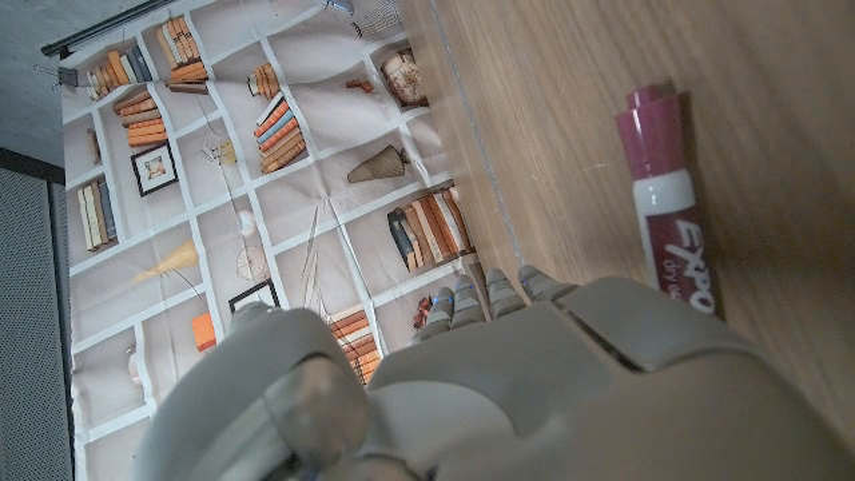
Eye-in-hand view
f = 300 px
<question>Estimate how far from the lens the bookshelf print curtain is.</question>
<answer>Maybe 680 mm.</answer>
